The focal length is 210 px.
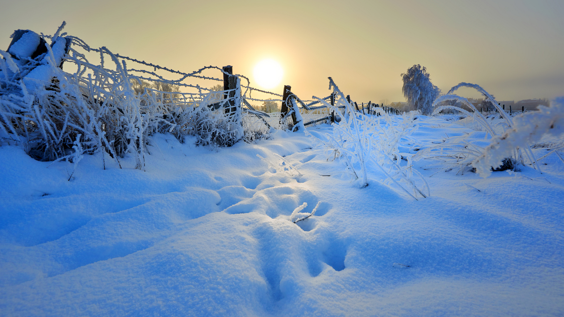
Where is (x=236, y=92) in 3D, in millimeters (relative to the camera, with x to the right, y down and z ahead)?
(-737, -1074, 3443)

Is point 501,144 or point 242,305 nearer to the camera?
point 501,144

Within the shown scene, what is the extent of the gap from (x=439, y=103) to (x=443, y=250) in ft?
2.79

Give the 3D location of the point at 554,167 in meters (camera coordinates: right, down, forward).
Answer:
(2.06, 0.07, 1.61)

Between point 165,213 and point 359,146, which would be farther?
point 359,146

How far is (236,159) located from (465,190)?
6.63ft

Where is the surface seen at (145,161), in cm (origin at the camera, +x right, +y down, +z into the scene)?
(-119, 2, 186)

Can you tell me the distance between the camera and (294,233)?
0.97m

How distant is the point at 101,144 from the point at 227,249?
4.59 feet

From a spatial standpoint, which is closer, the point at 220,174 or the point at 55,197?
the point at 55,197

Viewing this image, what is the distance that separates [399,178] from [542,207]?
70 centimetres

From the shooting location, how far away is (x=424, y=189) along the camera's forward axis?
1333 millimetres

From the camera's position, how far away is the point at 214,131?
290 centimetres

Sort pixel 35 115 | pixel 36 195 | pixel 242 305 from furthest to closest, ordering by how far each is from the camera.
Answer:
pixel 35 115
pixel 36 195
pixel 242 305

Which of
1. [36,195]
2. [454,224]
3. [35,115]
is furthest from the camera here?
[35,115]

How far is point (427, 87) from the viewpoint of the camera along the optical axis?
28766 mm

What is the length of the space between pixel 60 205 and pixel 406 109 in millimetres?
41405

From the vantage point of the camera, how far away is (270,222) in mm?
1046

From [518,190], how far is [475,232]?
60 centimetres

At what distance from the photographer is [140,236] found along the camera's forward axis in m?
1.00

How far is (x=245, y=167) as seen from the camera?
2312 millimetres

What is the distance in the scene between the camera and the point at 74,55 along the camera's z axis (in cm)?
171

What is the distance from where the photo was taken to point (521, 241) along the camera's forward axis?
2.67ft
